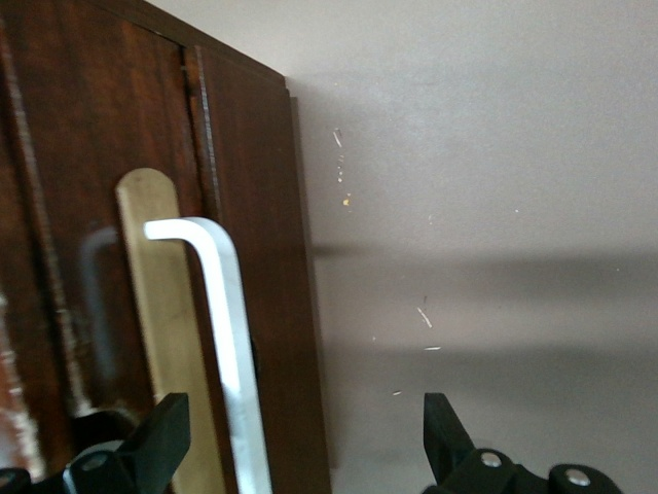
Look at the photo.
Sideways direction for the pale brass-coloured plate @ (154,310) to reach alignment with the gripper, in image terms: right.
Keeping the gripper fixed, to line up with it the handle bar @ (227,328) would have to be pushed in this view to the right.
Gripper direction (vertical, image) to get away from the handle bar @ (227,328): down.
